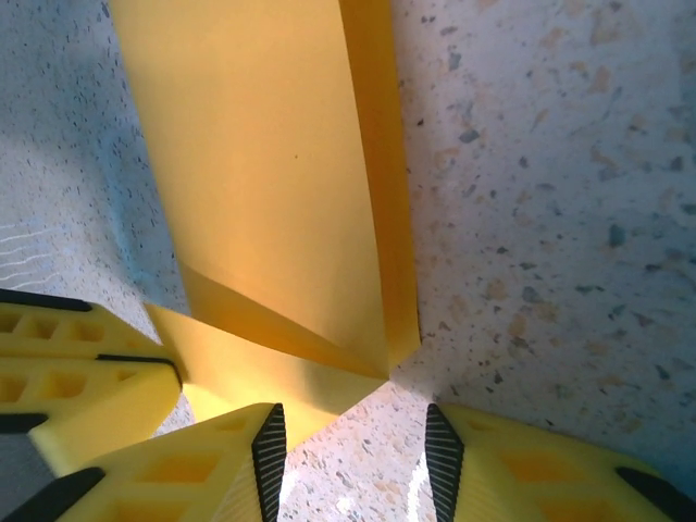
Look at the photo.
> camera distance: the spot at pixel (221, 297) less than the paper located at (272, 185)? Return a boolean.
false
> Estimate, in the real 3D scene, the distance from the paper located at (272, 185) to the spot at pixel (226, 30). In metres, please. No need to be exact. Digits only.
0.03
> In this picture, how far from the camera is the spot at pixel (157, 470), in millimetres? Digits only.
66
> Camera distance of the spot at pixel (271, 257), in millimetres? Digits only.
105
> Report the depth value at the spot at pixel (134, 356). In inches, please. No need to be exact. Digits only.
5
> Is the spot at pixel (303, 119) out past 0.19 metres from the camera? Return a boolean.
false
